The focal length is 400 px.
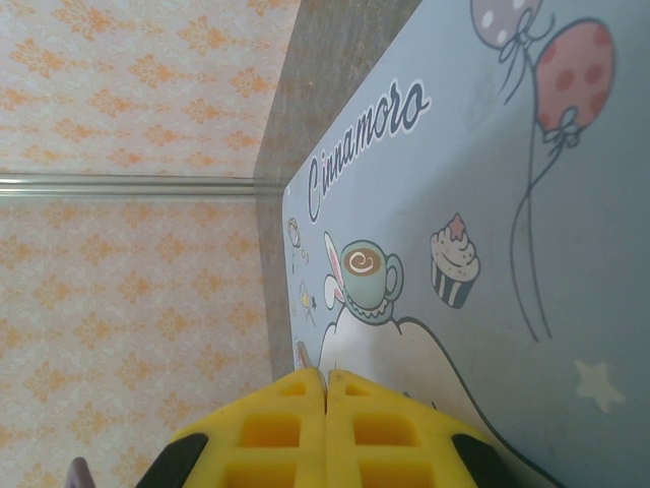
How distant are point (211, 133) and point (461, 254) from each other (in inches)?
24.97

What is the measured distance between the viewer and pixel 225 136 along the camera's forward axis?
66.2 centimetres

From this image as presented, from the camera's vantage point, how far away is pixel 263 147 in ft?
2.120

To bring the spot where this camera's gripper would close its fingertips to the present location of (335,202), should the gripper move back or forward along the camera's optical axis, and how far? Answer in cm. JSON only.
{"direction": "forward", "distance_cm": 4.7}

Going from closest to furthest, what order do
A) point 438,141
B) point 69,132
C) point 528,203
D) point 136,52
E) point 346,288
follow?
point 528,203 → point 438,141 → point 346,288 → point 136,52 → point 69,132

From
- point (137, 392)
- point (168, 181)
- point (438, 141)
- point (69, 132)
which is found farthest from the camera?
point (168, 181)

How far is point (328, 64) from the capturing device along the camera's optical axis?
0.346m

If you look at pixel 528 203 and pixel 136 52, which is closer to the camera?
pixel 528 203

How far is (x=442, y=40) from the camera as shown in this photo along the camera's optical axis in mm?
85

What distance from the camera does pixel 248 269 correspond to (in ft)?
2.526

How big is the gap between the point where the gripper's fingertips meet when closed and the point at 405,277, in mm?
33

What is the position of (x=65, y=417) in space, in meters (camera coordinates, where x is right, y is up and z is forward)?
(-0.405, -0.271, 0.604)

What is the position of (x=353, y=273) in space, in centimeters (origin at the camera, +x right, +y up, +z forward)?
(0.8, -1.1, 12.7)

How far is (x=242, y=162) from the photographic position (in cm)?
73.9

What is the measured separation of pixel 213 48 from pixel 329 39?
21.2cm

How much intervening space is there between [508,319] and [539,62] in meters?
0.043

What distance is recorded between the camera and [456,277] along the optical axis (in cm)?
8.2

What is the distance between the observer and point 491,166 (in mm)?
73

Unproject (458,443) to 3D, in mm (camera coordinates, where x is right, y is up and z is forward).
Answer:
(20, -32, 61)

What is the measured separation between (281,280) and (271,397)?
0.475 meters

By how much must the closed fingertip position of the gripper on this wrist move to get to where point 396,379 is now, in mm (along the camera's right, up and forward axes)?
(17, -1, 9)

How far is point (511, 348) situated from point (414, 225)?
0.037 metres

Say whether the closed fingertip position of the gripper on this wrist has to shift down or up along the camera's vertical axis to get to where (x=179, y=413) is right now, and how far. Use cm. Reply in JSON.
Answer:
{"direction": "down", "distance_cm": 25.0}

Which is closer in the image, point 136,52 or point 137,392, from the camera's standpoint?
point 136,52

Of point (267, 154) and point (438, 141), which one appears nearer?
point (438, 141)

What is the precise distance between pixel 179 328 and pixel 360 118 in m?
0.665

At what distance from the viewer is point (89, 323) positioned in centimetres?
65.7
